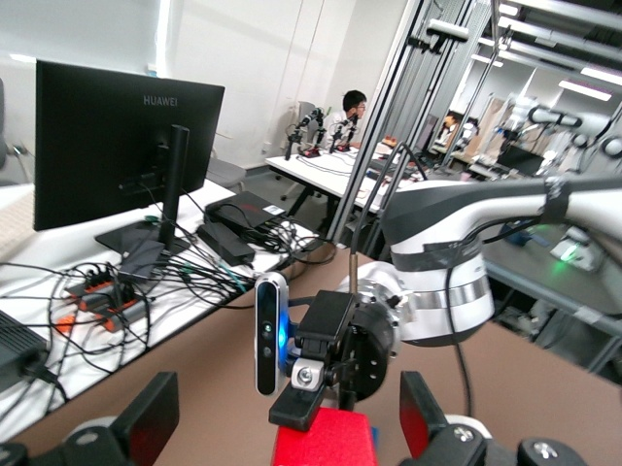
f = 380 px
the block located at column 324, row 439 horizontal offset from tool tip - 0.7 inches to the right
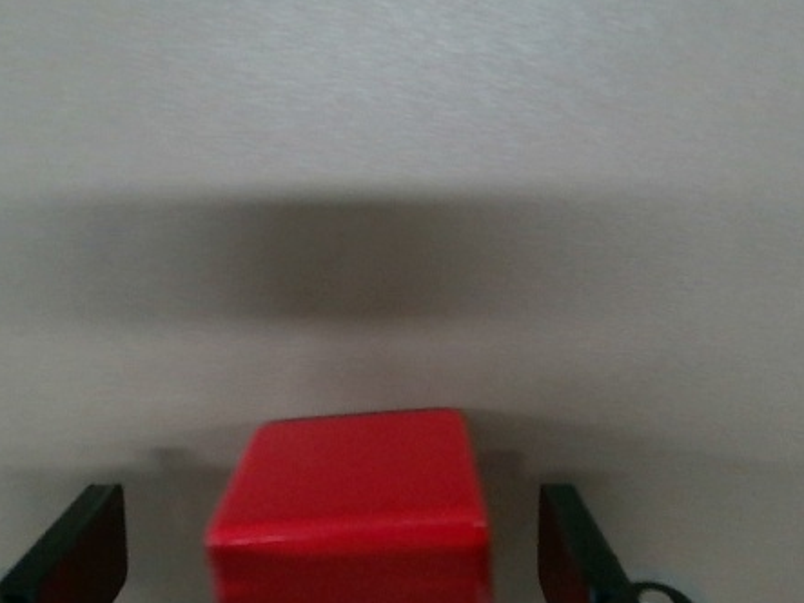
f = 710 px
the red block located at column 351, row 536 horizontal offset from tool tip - 0.2 inches to the right
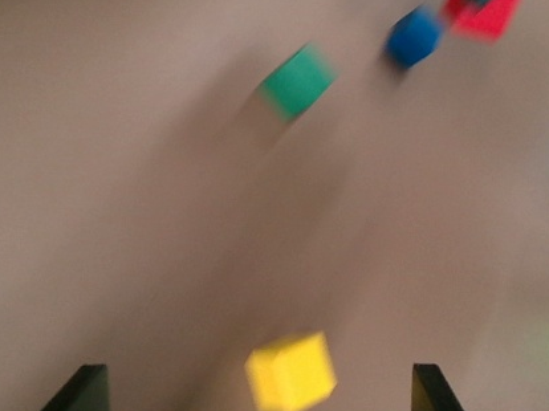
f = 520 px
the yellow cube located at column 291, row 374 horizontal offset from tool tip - 0.3 inches to the right
